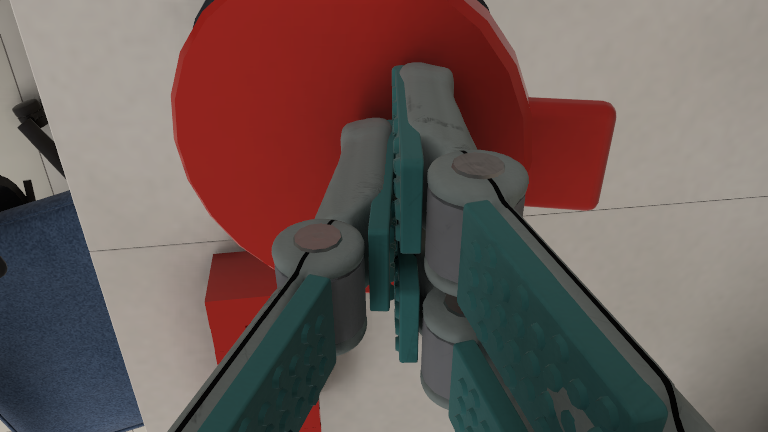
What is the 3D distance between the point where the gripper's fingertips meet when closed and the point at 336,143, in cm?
2.4

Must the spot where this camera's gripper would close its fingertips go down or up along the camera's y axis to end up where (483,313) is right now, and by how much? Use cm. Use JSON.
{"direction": "down", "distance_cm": 2.0}

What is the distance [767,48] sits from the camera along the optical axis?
0.371 metres

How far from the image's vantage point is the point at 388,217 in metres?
0.102

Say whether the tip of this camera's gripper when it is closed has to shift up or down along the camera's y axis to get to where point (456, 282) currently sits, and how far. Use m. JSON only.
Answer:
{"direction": "down", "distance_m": 0.017}

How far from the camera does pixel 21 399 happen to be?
98.7 cm

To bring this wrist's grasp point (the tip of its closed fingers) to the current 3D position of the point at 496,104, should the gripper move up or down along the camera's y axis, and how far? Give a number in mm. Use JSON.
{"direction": "up", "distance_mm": 19}

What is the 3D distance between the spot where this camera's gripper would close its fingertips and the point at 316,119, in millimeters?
29

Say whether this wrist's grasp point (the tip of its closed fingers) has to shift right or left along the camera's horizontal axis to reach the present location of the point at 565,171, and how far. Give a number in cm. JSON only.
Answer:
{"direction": "right", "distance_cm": 4.1}

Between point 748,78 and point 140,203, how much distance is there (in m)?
0.393

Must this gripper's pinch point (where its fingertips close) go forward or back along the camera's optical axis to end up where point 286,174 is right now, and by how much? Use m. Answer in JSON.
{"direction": "forward", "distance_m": 0.023}

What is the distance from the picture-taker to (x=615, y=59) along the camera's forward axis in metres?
0.360

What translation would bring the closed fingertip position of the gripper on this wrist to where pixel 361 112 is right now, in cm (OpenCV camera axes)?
(-0.8, -1.8, 1.1)

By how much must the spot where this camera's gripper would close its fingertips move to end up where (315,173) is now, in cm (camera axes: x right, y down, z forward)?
(-2.0, -0.4, 2.1)

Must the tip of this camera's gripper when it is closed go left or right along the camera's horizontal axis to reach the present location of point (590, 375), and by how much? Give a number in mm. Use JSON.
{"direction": "right", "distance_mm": 17}

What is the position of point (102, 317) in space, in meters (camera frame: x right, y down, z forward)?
(-0.442, 0.159, 0.929)

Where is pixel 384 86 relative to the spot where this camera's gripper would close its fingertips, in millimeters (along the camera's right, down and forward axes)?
(-2, -23, 7)

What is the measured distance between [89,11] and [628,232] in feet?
1.221

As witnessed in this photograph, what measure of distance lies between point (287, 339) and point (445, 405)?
0.133 ft

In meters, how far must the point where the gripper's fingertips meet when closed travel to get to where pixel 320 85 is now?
0.031
